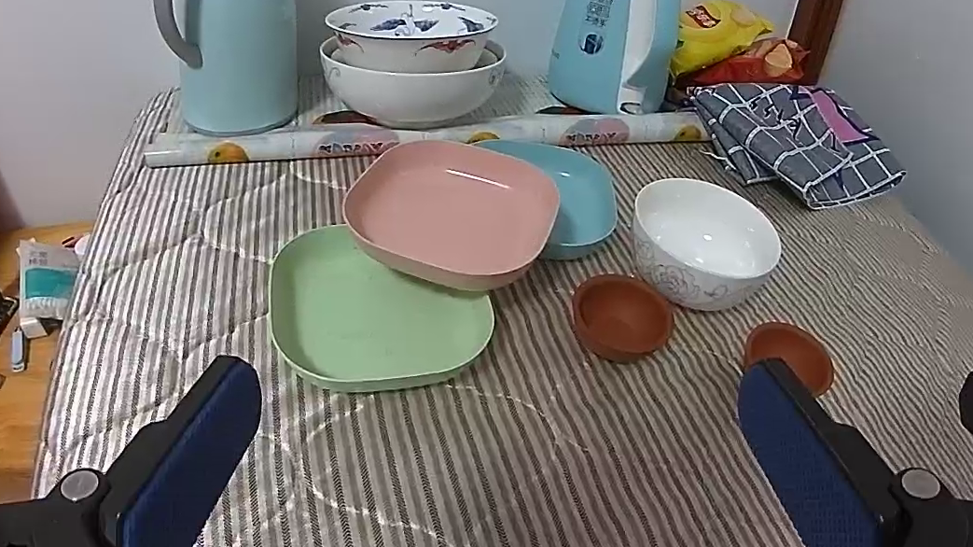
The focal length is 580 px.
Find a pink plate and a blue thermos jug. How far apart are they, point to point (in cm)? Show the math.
Pink plate: at (465, 217), depth ~ 42.6 cm
Blue thermos jug: at (238, 39), depth ~ 48.1 cm
Gap across the image ~ 27.2 cm
Depth gap = 48.1 - 42.6 = 5.5 cm
Distance = sqrt(gap across the image**2 + depth gap**2) = sqrt(27.2**2 + 5.5**2) = 27.8 cm
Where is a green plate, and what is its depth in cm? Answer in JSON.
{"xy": [357, 326], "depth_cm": 36.7}
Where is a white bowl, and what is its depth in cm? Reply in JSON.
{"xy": [704, 246], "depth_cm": 46.1}
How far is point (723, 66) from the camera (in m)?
0.714
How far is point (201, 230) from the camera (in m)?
0.422
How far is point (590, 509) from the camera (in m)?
0.284
